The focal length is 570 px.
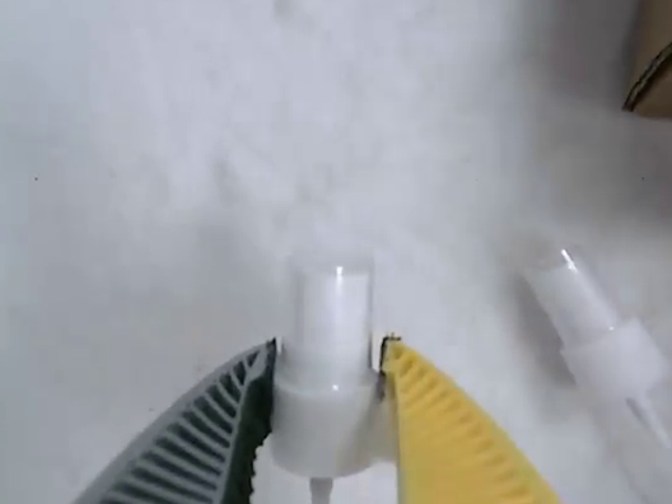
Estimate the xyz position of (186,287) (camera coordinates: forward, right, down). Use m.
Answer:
(0.194, -0.051, 0.012)

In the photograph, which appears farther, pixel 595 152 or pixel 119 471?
pixel 595 152

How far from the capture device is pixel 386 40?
0.642 feet

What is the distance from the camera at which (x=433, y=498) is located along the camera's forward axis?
0.09 meters

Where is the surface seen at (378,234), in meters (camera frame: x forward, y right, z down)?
(0.185, 0.014, -0.006)

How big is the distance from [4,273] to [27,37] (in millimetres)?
91

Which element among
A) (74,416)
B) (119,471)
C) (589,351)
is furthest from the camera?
(74,416)

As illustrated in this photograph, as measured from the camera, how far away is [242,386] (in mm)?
113

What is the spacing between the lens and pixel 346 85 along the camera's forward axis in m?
0.20

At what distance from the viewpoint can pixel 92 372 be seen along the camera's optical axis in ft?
0.64

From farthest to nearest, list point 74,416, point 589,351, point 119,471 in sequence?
1. point 74,416
2. point 589,351
3. point 119,471

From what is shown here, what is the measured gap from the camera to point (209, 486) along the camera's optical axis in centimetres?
8.8

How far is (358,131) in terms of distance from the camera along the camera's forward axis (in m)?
0.19

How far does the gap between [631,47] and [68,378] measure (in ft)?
0.69

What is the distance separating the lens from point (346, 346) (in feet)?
0.39

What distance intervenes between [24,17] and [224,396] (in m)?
0.19

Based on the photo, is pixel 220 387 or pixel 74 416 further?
pixel 74 416

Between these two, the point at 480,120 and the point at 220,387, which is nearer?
the point at 220,387

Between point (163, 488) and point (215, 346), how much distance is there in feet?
0.34

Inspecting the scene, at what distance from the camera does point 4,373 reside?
0.659 ft

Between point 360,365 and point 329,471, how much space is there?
2.3 centimetres

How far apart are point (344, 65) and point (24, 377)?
154 mm

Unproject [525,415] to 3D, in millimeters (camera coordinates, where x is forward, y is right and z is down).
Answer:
(169, 56, 48)
